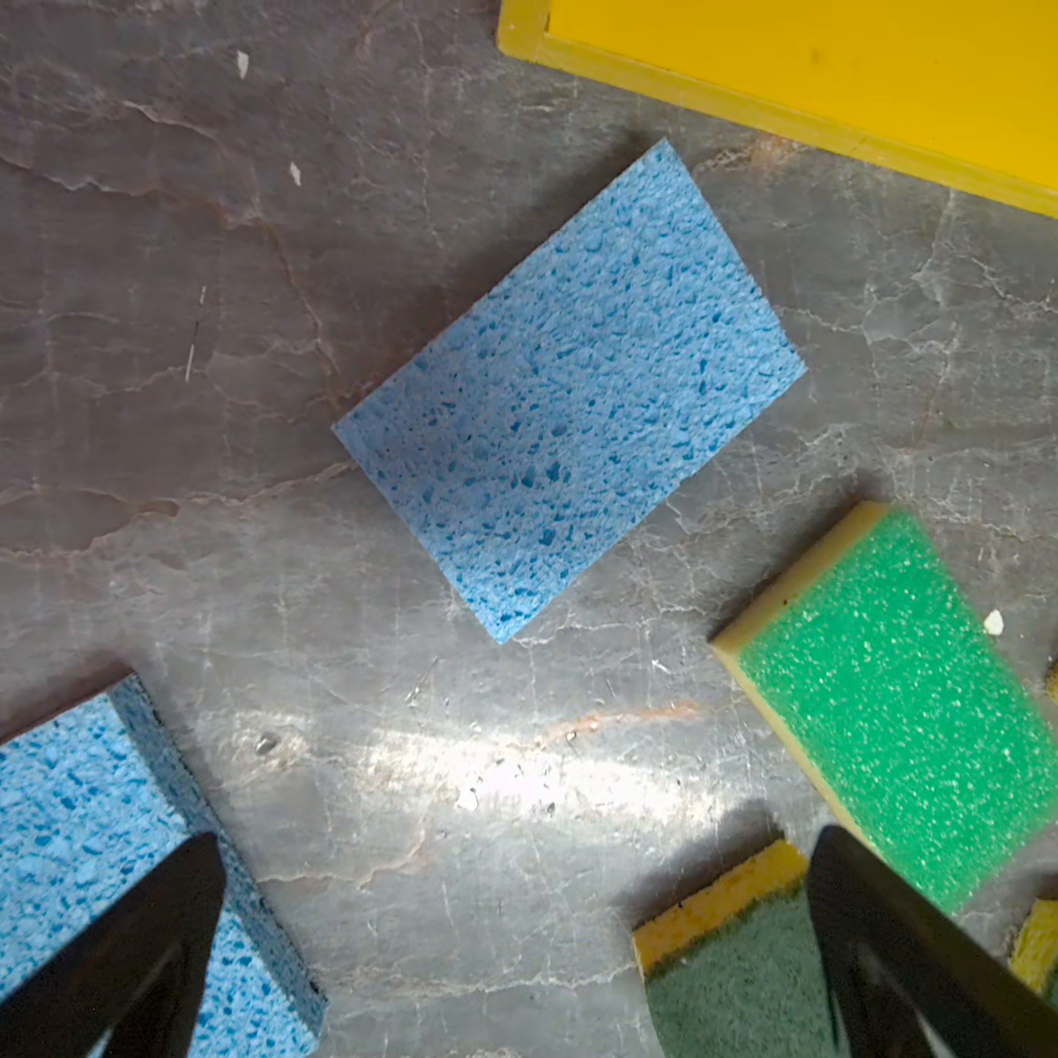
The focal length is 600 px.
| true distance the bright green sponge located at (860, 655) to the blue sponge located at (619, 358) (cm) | 11.2 |
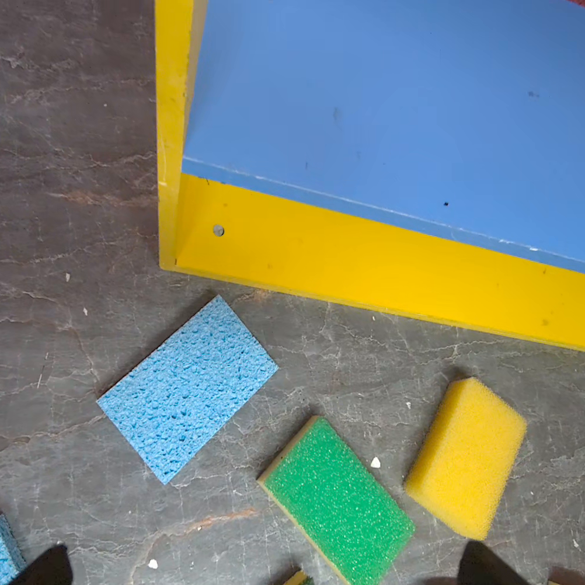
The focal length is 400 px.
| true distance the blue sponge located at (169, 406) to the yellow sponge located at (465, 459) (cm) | 24.7 |
